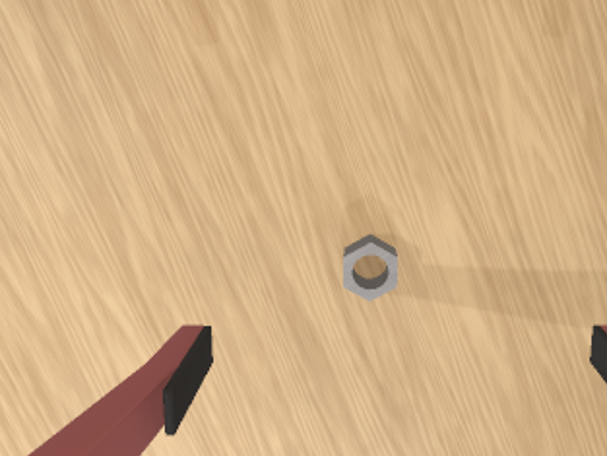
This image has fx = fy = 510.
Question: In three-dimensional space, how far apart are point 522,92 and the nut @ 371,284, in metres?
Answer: 0.089

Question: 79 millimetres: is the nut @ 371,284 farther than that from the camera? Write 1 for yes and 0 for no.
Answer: 1

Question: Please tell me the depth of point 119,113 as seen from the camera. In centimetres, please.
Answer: 18.7

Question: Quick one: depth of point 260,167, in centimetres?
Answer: 18.7

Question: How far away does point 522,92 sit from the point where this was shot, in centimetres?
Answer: 16.9

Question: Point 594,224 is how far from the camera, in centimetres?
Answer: 18.0

